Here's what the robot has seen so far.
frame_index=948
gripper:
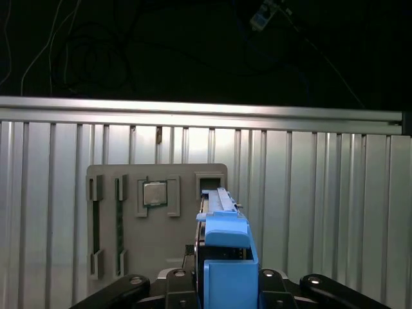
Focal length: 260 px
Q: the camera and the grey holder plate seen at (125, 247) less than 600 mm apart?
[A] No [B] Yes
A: B
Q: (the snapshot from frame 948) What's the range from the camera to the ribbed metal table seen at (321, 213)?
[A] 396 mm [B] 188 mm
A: A
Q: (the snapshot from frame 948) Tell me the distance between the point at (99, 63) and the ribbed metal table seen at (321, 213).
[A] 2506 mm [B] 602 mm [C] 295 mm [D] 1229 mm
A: D
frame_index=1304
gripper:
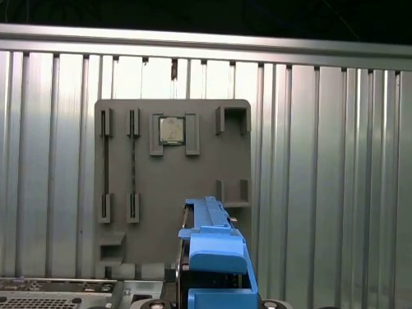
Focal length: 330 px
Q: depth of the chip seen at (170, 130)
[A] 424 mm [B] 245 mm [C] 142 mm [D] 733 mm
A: A
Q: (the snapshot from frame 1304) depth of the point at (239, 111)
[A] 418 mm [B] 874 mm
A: A
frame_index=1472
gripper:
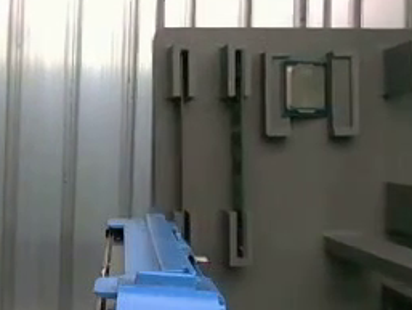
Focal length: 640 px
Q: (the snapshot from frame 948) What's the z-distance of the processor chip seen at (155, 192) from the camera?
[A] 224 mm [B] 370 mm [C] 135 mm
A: B
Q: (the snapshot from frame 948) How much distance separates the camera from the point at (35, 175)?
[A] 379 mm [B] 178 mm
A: A
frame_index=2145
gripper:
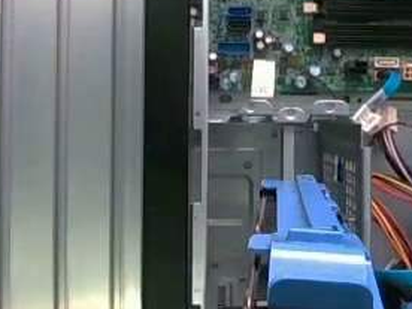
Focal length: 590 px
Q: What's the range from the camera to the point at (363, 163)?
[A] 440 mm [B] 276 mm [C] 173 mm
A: B
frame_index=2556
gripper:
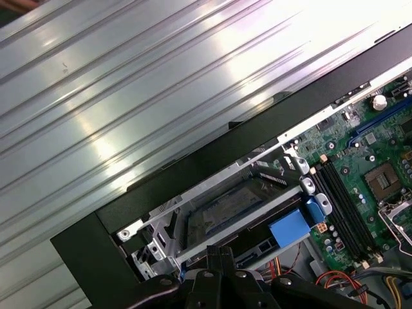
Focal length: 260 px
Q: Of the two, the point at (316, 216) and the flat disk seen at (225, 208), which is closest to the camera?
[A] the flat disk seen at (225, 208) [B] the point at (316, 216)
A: B
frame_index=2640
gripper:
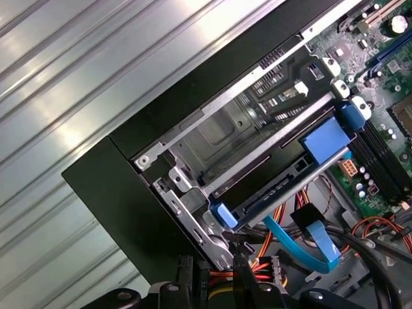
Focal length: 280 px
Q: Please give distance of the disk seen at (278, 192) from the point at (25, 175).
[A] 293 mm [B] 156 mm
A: A
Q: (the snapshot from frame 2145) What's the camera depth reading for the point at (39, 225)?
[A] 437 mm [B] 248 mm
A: A
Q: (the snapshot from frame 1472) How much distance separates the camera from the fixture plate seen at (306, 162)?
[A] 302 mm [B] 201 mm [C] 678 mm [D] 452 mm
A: D
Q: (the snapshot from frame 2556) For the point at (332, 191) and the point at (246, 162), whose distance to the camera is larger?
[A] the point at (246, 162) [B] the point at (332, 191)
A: B
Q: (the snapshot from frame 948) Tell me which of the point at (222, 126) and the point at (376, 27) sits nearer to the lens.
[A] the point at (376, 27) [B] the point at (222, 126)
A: B
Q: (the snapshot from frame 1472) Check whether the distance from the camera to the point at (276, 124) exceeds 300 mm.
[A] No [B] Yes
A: B
